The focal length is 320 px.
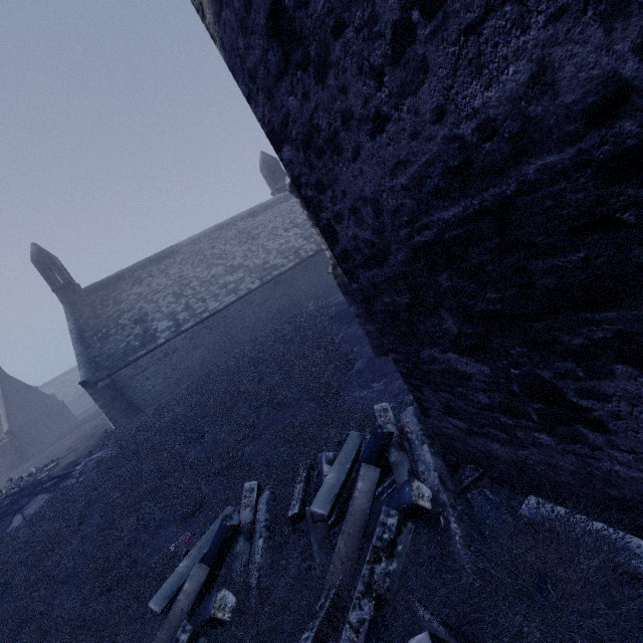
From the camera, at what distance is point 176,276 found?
23.2 metres

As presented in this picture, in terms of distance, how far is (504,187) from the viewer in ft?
4.77

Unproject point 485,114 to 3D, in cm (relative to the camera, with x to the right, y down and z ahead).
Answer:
(69, -87, 135)

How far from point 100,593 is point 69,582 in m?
1.88

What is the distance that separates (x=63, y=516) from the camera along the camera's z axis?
7582 mm

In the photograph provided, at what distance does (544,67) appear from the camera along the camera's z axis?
1.13m

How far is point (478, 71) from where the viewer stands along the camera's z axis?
4.23 ft

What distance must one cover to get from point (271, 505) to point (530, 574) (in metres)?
2.51

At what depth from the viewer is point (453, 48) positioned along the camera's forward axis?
131 centimetres

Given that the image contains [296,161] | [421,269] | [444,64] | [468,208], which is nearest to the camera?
[444,64]

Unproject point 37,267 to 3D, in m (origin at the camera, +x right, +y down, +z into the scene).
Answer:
(-19.28, -3.65, 21.84)

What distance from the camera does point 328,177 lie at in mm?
2434

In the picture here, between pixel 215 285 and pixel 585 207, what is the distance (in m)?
22.6

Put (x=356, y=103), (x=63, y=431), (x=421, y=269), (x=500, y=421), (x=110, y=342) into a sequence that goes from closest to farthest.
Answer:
(x=356, y=103) < (x=421, y=269) < (x=500, y=421) < (x=110, y=342) < (x=63, y=431)

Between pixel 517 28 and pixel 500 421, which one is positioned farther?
pixel 500 421

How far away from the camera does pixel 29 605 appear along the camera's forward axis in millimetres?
4785

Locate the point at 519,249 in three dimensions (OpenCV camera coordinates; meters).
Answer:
(0.96, -0.35, 1.56)

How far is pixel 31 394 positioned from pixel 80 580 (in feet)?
141

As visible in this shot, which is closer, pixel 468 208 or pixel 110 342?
pixel 468 208

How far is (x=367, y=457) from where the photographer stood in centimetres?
341

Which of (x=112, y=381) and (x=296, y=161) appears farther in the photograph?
(x=112, y=381)

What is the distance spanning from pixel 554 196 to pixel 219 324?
2098cm

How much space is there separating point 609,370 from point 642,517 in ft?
3.67
